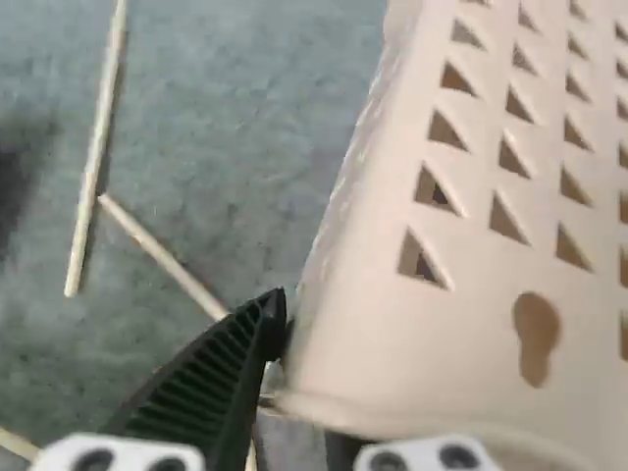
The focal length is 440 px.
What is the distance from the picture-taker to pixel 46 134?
0.265m

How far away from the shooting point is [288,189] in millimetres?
233

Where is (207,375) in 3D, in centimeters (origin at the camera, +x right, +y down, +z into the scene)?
(-2.5, 3.0, 9.4)

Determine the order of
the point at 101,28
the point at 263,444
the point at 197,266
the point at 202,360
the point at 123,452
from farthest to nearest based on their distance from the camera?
the point at 101,28
the point at 197,266
the point at 263,444
the point at 202,360
the point at 123,452

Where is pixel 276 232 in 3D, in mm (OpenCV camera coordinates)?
(-24, -2, 225)

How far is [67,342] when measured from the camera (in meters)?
0.217

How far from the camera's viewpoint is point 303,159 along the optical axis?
0.239 meters

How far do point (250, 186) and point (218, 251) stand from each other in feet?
0.128

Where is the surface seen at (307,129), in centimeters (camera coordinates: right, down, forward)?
(-0.9, -5.9, 24.5)

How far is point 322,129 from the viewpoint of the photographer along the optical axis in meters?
0.244

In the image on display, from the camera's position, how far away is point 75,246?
0.772ft

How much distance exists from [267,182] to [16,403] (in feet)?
0.528

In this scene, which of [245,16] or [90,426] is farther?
[245,16]

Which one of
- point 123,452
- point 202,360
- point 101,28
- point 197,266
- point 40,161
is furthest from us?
point 101,28

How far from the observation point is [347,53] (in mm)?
259

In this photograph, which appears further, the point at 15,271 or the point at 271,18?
the point at 271,18

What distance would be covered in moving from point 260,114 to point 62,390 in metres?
0.172

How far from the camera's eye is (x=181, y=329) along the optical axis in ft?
0.697

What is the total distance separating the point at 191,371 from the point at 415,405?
4.7cm

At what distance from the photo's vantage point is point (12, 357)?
8.56 inches

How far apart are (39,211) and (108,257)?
54mm

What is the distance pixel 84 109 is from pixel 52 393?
0.536ft

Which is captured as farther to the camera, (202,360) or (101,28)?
(101,28)
